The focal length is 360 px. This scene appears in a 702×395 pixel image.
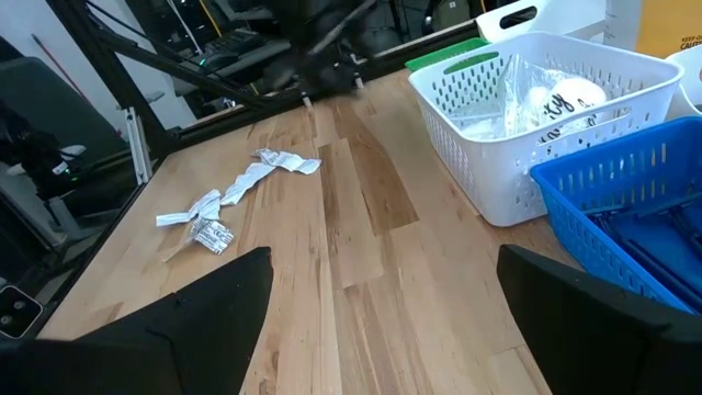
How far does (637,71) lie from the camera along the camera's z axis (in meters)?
0.26

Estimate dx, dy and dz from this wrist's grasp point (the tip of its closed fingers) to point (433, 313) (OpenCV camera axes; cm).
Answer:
(4.1, 6.0, 13.2)

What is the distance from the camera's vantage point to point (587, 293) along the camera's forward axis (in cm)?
7.2

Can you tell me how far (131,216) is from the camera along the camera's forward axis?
531 millimetres

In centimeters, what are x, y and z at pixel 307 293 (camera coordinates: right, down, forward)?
(-4.2, 7.9, 29.3)

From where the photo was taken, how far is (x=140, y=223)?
19.62 inches

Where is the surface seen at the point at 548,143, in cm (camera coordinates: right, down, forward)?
(12.4, -3.6, 22.9)

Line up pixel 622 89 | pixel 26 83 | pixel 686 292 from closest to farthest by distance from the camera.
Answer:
pixel 686 292, pixel 622 89, pixel 26 83

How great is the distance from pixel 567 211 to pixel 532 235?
6.4 centimetres

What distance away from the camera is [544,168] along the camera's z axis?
234mm

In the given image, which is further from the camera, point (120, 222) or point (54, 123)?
point (54, 123)

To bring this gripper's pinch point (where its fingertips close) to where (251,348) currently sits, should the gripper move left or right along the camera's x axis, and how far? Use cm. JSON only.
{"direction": "left", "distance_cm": 3.8}

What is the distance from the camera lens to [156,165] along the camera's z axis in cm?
69.4

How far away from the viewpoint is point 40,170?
723mm

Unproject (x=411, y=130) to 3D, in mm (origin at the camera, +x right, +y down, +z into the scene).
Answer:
(71, -90, 469)

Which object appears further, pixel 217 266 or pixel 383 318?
pixel 217 266

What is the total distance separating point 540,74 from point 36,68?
2.02 meters

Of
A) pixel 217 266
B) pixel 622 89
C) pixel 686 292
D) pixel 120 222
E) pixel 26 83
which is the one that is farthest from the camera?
pixel 26 83

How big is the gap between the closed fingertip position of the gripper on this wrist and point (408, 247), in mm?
193

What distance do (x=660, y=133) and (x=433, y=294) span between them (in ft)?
0.60

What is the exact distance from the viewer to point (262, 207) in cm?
42.8

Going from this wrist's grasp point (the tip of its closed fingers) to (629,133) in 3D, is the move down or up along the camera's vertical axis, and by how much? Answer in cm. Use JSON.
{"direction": "up", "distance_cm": 6.2}

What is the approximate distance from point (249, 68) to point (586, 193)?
3.203 feet

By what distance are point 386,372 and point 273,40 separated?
115.5cm

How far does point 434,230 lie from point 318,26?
283 mm

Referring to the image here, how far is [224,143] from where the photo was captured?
0.67 m

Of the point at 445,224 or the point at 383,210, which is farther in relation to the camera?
the point at 383,210
